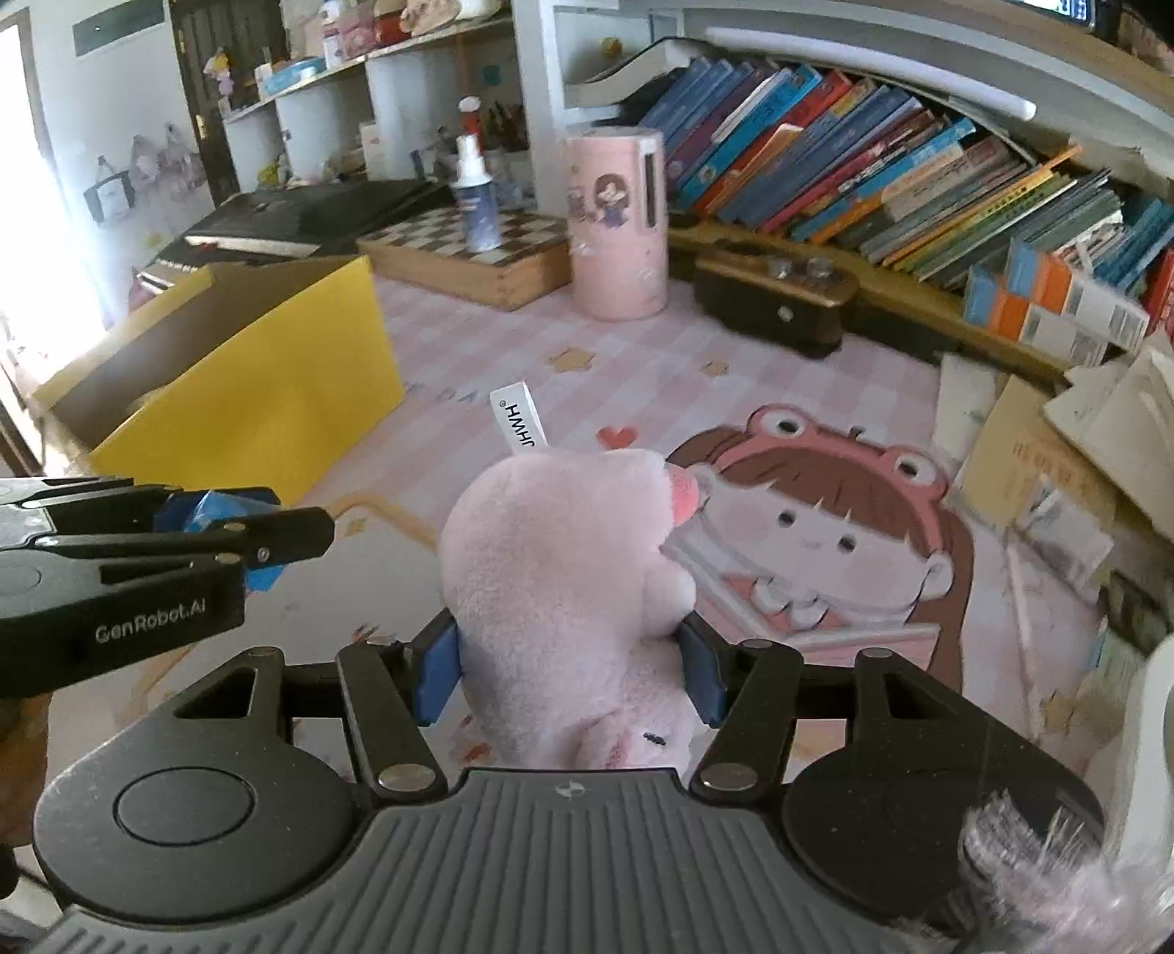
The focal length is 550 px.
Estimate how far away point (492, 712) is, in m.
0.113
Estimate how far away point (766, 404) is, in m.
0.356
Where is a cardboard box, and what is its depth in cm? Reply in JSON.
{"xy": [250, 376], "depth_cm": 26.9}
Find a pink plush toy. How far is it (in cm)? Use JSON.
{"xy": [564, 594], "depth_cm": 11.5}
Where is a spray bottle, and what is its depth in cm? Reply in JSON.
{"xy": [475, 187], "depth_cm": 44.5}
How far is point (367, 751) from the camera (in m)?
0.061
